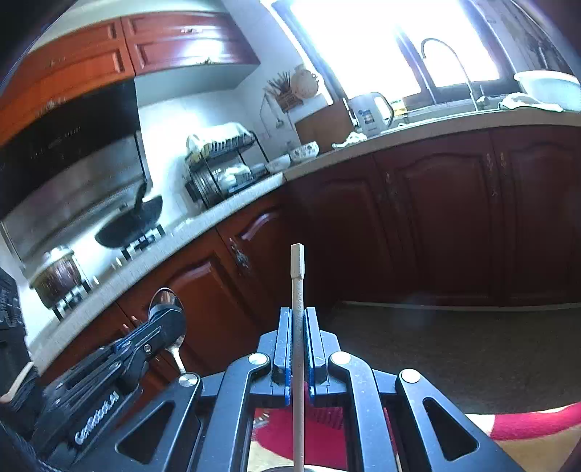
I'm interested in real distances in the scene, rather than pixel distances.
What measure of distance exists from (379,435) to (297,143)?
5.095ft

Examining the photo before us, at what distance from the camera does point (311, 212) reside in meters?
0.947

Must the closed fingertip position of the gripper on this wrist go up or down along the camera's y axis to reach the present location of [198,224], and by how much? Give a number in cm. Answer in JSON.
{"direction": "up", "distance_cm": 13.8}

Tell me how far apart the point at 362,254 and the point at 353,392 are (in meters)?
0.908

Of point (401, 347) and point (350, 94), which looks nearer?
point (401, 347)

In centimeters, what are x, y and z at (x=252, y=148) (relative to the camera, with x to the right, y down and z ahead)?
(-26.5, -72.0, 133.3)

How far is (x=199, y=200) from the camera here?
118.4cm

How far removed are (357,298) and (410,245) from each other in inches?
17.34

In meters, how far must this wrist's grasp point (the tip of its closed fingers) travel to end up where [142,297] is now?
0.579

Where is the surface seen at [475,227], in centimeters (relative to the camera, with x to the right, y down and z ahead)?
(61.1, -10.4, 55.7)

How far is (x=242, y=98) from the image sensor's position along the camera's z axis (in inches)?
54.01

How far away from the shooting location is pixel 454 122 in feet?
1.378

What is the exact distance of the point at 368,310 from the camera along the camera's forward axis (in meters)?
1.081

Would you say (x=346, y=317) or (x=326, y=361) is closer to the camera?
(x=326, y=361)

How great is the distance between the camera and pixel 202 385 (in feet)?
0.224

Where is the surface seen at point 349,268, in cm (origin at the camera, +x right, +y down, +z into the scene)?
(26.3, 4.9, 101.2)

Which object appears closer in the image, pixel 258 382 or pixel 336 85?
pixel 258 382

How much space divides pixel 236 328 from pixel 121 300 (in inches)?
15.83

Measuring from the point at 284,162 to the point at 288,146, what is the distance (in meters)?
0.334

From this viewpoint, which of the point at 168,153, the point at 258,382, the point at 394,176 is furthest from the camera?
the point at 168,153

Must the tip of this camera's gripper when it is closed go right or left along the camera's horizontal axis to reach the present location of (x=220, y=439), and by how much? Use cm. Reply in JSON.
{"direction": "left", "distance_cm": 2.0}

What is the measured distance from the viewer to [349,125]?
3.547ft

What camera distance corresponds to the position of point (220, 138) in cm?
106.4

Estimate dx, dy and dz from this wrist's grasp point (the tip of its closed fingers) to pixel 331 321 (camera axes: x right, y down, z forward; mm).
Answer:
(202, 296, 1001)

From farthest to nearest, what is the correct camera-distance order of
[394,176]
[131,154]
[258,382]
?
[131,154] > [394,176] > [258,382]

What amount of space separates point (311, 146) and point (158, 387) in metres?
1.205

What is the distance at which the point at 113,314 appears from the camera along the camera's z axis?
451 mm
